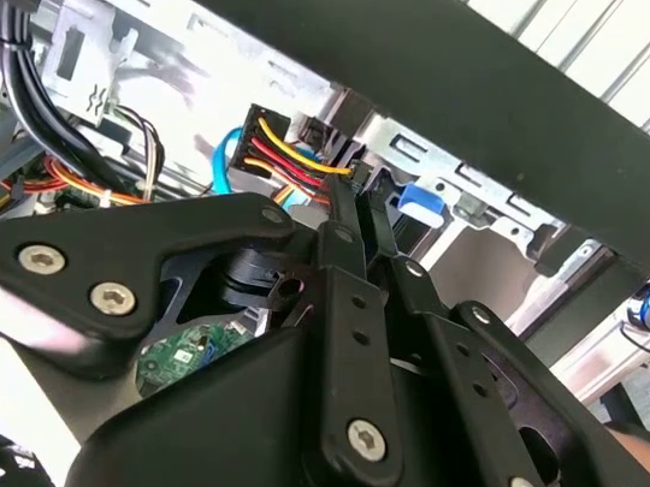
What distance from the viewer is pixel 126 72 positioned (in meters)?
0.298

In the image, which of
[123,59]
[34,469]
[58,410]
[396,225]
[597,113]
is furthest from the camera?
[34,469]

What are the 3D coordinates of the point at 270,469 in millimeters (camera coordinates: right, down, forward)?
(-7, 30, 62)

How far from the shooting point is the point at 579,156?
14.9 centimetres

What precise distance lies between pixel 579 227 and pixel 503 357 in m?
0.077

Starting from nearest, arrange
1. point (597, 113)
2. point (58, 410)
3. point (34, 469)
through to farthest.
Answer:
point (58, 410)
point (597, 113)
point (34, 469)

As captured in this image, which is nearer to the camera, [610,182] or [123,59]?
[610,182]

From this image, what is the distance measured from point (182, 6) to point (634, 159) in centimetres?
14.3

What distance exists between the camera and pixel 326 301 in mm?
92

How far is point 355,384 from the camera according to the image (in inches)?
2.89

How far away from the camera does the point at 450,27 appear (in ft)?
0.425

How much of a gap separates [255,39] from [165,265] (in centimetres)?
7.6

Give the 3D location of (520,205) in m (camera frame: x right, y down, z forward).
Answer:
(0.066, -0.013, 0.163)

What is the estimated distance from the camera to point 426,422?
0.273ft

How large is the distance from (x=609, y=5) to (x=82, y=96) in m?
0.311

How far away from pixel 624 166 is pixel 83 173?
22.5 centimetres

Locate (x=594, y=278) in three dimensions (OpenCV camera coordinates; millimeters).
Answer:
(98, 13, 174)

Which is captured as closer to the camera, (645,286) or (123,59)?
(123,59)

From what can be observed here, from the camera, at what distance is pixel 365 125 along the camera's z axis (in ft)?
0.484

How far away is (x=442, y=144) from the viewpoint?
14.7cm

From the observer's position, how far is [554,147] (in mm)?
147

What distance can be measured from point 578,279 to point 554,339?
0.026 m
